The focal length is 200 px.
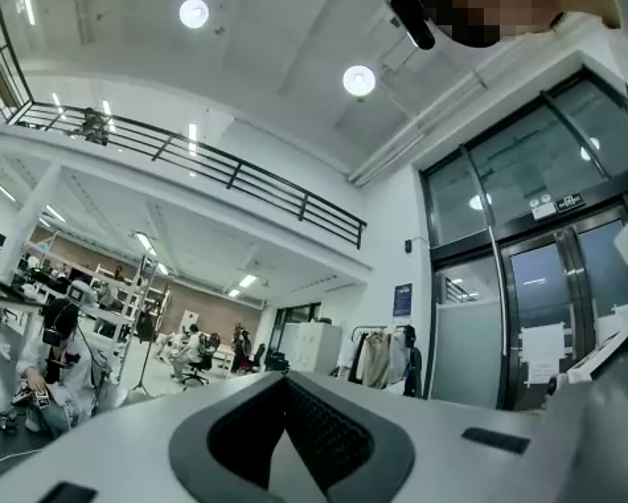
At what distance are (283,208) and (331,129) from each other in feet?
7.957

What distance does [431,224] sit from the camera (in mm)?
3260

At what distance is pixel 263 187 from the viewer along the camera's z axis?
3336mm

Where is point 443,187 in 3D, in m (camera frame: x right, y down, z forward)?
(2.353, -1.185, 3.378)

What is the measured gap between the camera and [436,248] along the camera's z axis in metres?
2.888

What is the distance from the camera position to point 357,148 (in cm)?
458.0

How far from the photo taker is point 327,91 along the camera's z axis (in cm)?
350.0

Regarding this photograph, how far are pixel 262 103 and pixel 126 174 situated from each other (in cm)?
295.0

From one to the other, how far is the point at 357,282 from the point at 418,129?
3.057 metres

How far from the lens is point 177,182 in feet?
7.512

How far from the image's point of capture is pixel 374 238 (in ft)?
12.740

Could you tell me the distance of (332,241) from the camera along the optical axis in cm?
334.3

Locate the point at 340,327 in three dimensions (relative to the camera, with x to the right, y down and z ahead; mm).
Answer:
(509, 1380, 3531)

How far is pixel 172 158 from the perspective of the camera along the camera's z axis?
2.634 m

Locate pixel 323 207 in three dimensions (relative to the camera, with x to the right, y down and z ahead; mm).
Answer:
(187, -861, 3911)

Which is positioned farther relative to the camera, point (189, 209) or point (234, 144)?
point (234, 144)

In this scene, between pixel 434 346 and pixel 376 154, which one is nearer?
pixel 434 346

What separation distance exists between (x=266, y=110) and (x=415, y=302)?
14.429 feet

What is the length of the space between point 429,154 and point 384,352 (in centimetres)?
348.6

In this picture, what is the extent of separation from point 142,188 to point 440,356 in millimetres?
4534
